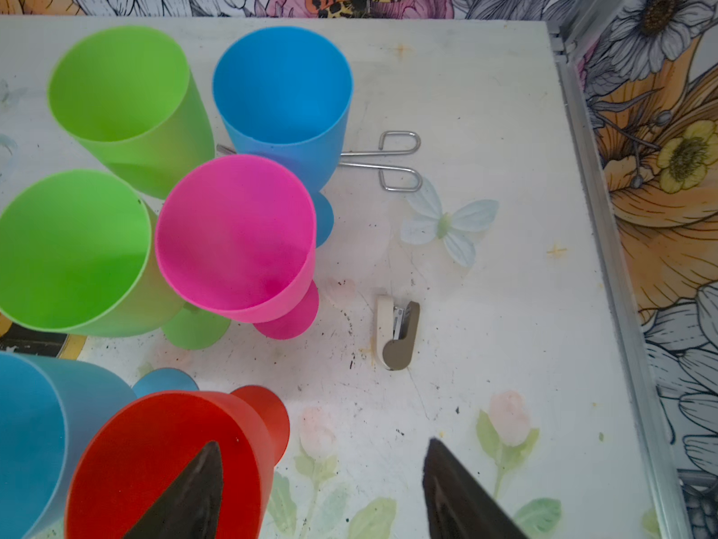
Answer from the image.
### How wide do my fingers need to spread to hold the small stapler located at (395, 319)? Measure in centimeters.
The small stapler located at (395, 319) is roughly 3.6 cm across.

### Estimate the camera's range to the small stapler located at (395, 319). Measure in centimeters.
The scene depth at the small stapler located at (395, 319) is 29.1 cm.

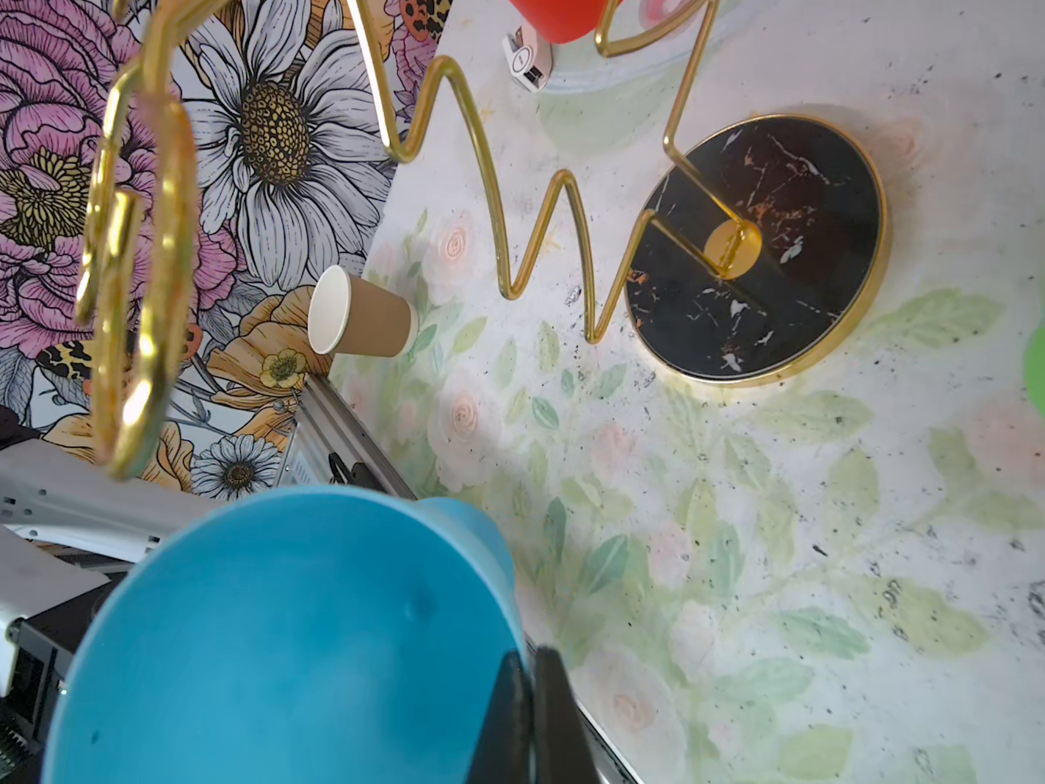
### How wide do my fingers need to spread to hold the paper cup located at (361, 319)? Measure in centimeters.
The paper cup located at (361, 319) is roughly 7.3 cm across.

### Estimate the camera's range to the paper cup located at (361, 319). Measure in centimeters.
The scene depth at the paper cup located at (361, 319) is 50.1 cm.

